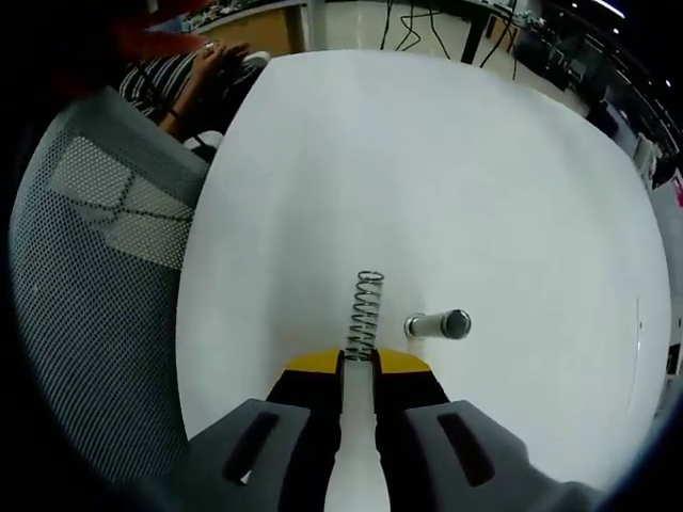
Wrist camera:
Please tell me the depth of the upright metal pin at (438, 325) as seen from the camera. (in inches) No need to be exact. I'd estimate 3 inches.
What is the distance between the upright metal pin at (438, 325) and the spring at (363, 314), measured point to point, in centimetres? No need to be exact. Roughly 6 centimetres in a straight line.
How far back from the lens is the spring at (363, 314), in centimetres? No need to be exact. The camera is 13 centimetres from the spring at (363, 314).
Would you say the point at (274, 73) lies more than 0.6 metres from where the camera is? no
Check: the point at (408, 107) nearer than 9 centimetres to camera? no
